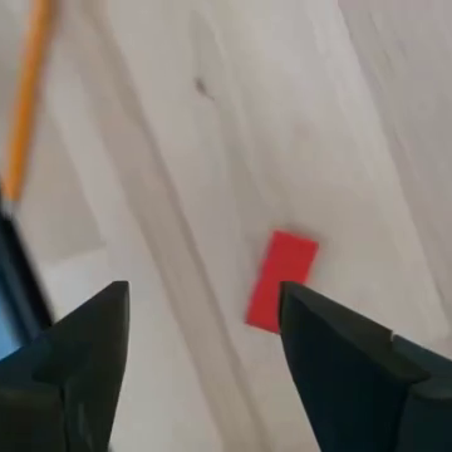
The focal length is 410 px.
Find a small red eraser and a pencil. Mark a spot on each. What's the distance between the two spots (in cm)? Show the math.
Small red eraser: pixel (290, 255), depth ≈ 18.5 cm
Pencil: pixel (37, 45), depth ≈ 20.3 cm
Difference in the image plane ≈ 16.0 cm
Depth difference = 20.3 - 18.5 = 1.8 cm
Distance = sqrt(difference in the image plane^2 + depth difference^2) = sqrt(16.0^2 + 1.8^2) = 16.1 cm
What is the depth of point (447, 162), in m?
0.164
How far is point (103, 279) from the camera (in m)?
0.219
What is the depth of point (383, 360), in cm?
6.6
